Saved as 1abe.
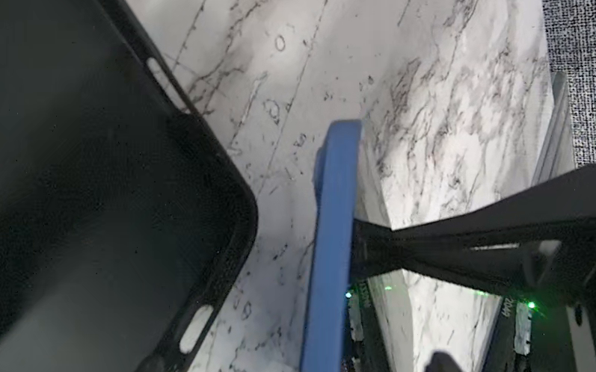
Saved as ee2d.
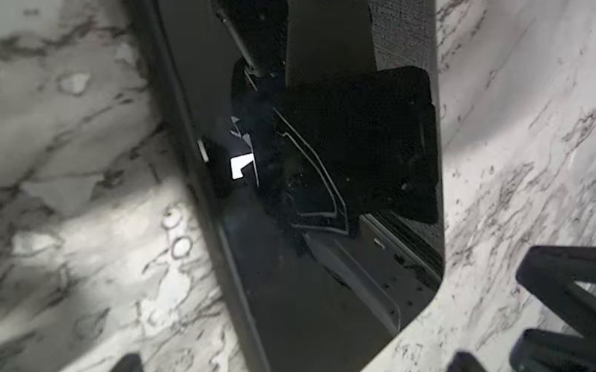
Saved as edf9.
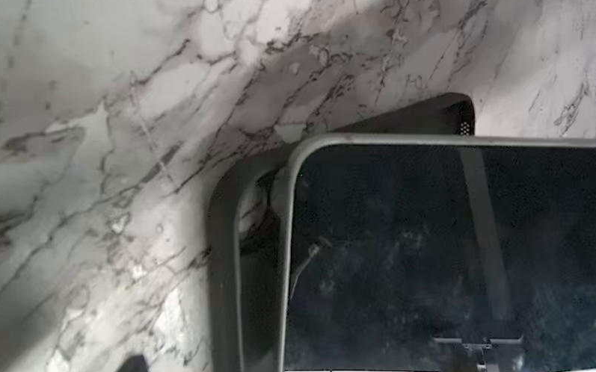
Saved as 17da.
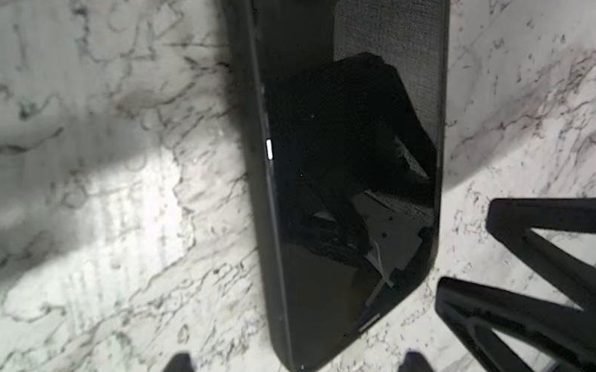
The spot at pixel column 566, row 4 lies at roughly 22.2 centimetres from the camera.
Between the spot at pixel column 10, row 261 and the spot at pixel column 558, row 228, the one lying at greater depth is the spot at pixel column 558, row 228.
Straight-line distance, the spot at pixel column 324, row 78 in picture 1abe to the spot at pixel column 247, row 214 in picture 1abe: 6.6 centimetres.
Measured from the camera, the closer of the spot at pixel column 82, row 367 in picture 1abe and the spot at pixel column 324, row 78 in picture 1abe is the spot at pixel column 82, row 367 in picture 1abe.
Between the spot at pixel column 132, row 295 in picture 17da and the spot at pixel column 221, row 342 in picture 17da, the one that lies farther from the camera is the spot at pixel column 221, row 342 in picture 17da.
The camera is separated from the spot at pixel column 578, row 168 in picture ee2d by 34.2 centimetres.
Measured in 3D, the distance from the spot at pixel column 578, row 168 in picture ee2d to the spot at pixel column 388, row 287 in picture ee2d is 24.8 centimetres.
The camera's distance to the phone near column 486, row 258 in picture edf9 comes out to 15.3 centimetres.
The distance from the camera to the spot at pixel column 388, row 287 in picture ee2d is 15.8 centimetres.
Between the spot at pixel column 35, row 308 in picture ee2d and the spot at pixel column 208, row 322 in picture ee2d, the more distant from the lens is the spot at pixel column 208, row 322 in picture ee2d.
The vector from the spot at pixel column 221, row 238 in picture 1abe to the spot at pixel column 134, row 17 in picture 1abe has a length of 6.8 centimetres.
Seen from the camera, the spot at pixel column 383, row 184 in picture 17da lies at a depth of 16.1 centimetres.
